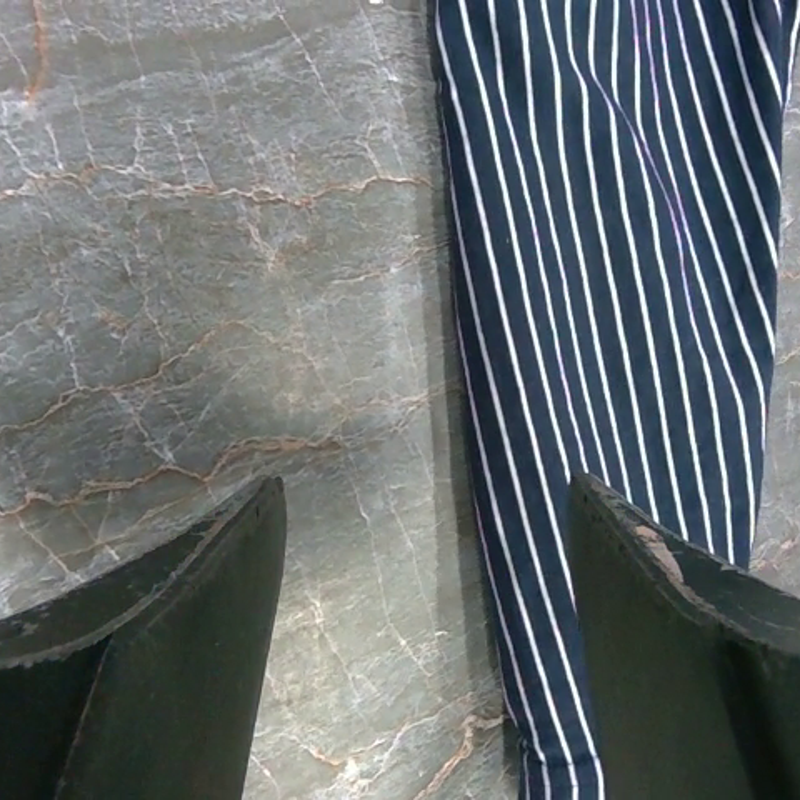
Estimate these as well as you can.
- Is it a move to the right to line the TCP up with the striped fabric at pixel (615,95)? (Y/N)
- Y.
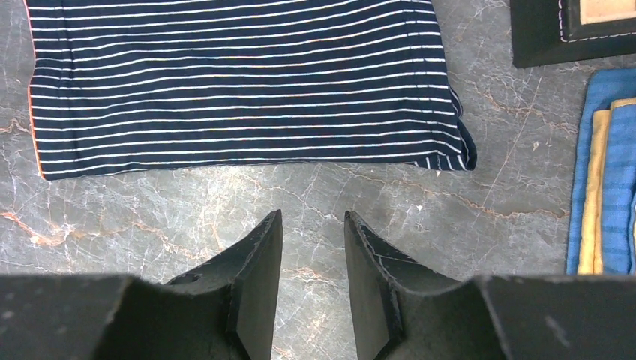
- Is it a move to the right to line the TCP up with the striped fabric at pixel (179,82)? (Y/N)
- N.
